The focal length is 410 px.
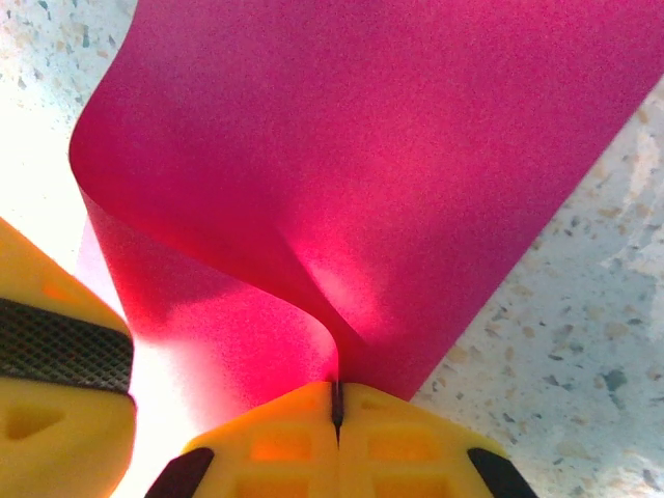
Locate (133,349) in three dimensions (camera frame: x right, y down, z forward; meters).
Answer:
(-0.034, 0.016, 0.068)

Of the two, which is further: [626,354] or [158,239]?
[158,239]

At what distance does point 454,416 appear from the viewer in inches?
3.34

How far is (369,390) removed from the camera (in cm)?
8.3

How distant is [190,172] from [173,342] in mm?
43

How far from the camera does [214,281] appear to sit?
3.68 inches

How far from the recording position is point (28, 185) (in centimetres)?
11.6

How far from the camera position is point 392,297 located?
8.1cm

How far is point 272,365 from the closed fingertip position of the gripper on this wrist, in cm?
1.8

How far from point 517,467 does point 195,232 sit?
0.284 feet

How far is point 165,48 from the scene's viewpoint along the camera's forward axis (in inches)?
3.39

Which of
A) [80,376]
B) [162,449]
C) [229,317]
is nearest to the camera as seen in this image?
[80,376]

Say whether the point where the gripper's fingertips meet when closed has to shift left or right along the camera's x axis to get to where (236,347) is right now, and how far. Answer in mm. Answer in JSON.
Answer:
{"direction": "left", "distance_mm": 25}

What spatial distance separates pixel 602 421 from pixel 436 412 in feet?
0.100

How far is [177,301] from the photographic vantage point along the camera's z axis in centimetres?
9.8

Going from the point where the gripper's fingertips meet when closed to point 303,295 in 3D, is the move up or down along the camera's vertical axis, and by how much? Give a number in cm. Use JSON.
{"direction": "up", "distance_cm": 2.5}

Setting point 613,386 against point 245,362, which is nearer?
point 613,386

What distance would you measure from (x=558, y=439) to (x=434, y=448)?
0.031 m

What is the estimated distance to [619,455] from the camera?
7.5cm

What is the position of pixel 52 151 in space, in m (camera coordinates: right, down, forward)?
(-0.076, -0.027, 0.108)

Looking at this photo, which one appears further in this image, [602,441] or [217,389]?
[217,389]

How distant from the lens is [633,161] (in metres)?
0.062

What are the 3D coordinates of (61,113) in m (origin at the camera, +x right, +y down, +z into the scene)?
(-0.070, -0.036, 0.103)

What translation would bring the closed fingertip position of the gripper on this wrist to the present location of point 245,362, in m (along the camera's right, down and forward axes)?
(-0.023, -0.008, 0.005)

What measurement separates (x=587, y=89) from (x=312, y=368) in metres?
0.074

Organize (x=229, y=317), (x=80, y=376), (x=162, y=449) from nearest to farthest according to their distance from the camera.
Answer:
(x=80, y=376) → (x=229, y=317) → (x=162, y=449)

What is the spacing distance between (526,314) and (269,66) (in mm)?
67
